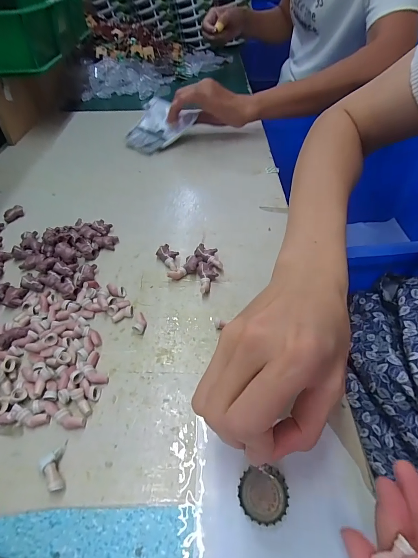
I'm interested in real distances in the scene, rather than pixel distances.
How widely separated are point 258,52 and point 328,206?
895mm

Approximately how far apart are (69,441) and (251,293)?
185 mm

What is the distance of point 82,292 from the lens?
289 millimetres

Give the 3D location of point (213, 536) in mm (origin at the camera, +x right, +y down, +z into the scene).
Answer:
(2, 142, 178)

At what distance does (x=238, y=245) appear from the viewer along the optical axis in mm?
346

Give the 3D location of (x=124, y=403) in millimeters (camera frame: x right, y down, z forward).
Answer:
(-61, 89, 229)

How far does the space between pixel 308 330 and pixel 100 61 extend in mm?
799

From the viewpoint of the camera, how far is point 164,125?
518mm

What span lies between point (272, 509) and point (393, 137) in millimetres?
321

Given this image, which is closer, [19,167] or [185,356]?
[185,356]

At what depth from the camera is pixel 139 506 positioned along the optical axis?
187 millimetres

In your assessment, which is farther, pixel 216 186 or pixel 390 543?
pixel 216 186

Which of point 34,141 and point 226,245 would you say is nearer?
point 226,245

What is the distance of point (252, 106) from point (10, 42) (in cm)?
36.2

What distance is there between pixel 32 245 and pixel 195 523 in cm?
28.6

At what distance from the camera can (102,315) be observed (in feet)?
0.923

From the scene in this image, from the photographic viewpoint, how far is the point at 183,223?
37.2cm

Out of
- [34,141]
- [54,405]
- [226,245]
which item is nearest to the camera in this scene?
[54,405]

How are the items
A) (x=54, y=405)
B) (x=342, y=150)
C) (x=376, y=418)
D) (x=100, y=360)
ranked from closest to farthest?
(x=54, y=405) → (x=100, y=360) → (x=342, y=150) → (x=376, y=418)

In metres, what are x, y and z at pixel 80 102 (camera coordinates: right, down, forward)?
(-0.272, -0.373, 0.659)

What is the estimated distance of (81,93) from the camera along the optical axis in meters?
0.663

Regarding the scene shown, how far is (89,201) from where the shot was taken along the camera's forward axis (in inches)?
15.78

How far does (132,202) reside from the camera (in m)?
0.400
